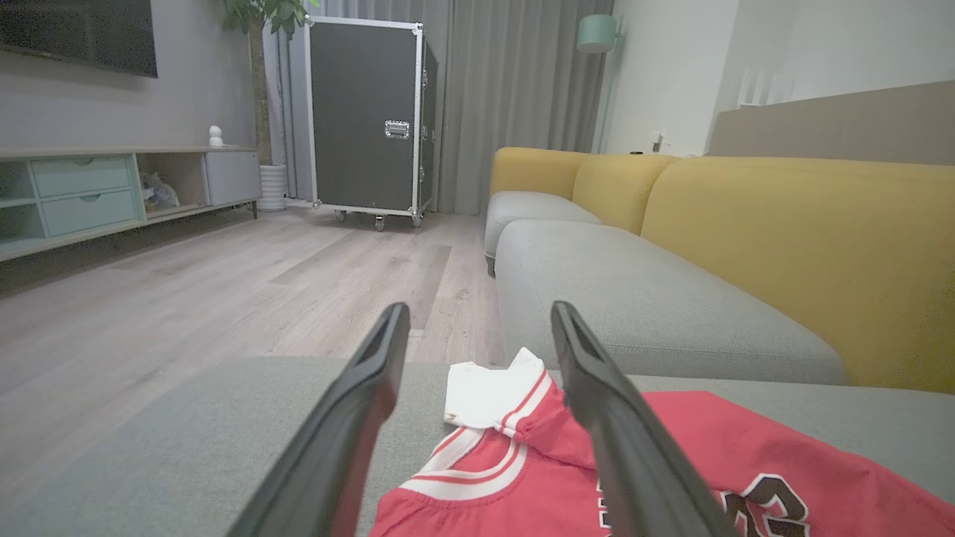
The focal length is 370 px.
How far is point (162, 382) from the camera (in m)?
0.892
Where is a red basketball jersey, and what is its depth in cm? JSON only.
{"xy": [505, 482], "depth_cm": 26.1}
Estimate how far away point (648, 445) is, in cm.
6.6
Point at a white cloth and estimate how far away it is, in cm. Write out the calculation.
Position in the image: (486, 390)
Endpoints: (446, 402), (537, 380)
Size in pixels = √((537 - 446)² + (402 - 380)²) = 94 px
Physical size ≈ 9.2 cm
Distance = focal length × physical size / size in pixels = 370 × 9.2 / 94 = 36.2 cm
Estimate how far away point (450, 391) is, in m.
0.375
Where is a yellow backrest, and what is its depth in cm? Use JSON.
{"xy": [824, 233], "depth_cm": 74.2}
